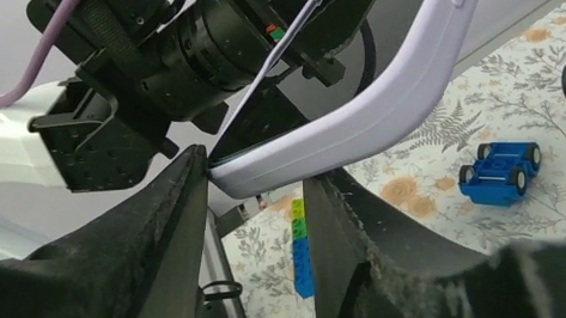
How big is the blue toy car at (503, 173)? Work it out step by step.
Actual size ≈ 7.5 cm
Edge pixels: (460, 173), (536, 173)
Apparent size = 536 - 460 = 76 px
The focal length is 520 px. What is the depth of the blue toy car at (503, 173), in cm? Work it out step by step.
Depth = focal length × actual size / apparent size = 520 × 7.5 / 76 = 51.3 cm
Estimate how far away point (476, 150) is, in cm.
59.7
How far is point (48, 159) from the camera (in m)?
0.326
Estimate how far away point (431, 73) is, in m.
0.099
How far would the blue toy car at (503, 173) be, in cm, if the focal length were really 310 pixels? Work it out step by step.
Depth = focal length × actual size / apparent size = 310 × 7.5 / 76 = 30.6 cm
